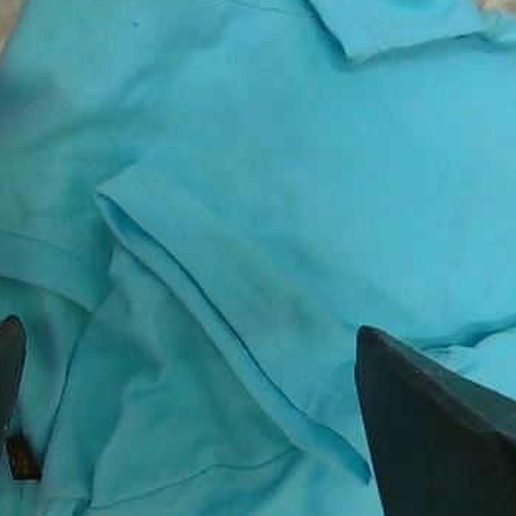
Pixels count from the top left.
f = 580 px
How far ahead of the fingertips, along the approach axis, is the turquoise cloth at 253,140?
11.5 cm.

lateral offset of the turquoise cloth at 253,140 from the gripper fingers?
2.2 cm right.

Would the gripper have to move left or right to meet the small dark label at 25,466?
Left.

